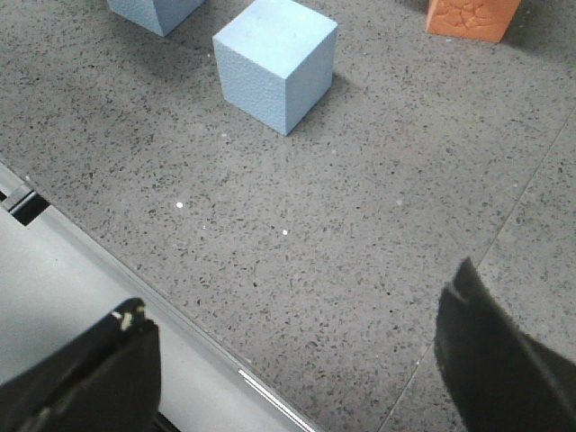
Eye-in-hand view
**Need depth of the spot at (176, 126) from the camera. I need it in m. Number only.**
0.326

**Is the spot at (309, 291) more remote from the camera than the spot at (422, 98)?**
No

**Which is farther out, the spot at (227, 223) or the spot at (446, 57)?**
spot at (446, 57)

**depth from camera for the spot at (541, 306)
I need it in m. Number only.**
0.266

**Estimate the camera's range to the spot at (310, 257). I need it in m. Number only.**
0.279

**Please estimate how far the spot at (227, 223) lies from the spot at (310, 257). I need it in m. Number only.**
0.059

